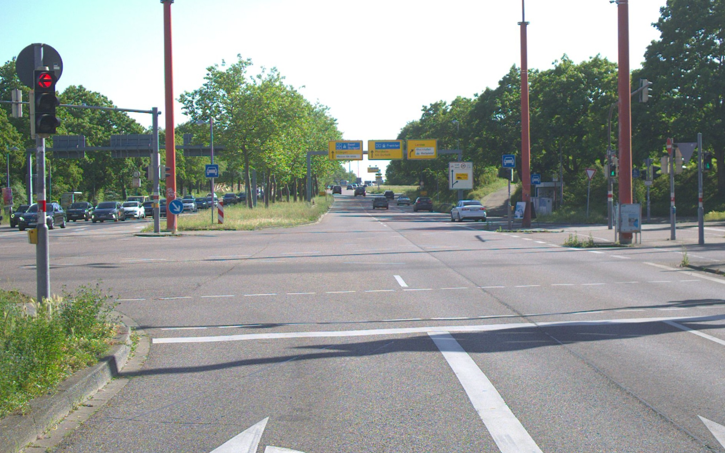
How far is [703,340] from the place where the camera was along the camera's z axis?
1420 centimetres

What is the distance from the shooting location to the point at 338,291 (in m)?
21.9

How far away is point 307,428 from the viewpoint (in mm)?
8810

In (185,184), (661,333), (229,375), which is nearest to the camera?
(229,375)

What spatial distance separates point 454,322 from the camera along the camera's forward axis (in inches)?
643

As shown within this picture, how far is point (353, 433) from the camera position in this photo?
8.66m

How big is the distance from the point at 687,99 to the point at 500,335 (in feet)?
203

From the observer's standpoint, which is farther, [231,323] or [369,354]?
[231,323]

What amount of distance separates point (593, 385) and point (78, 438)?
4.49 metres

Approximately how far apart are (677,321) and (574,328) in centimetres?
162

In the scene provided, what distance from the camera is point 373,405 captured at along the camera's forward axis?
32.4ft

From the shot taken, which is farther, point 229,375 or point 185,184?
point 185,184

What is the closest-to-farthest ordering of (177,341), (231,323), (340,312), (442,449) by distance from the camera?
1. (442,449)
2. (177,341)
3. (231,323)
4. (340,312)

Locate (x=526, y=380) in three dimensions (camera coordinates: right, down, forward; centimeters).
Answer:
(139, 130, 1121)

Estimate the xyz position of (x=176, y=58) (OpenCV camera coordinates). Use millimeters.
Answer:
(-8158, -7346, 57964)

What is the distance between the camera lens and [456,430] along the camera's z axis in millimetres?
8685

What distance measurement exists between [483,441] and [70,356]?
3.09 m

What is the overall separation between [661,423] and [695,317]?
27.2 feet

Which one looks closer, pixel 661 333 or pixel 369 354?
pixel 369 354

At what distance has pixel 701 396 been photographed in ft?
33.6

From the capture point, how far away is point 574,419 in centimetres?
926

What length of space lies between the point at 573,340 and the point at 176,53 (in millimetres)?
45901

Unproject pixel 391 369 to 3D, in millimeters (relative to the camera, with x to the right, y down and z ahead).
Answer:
(257, 1273, 11786)
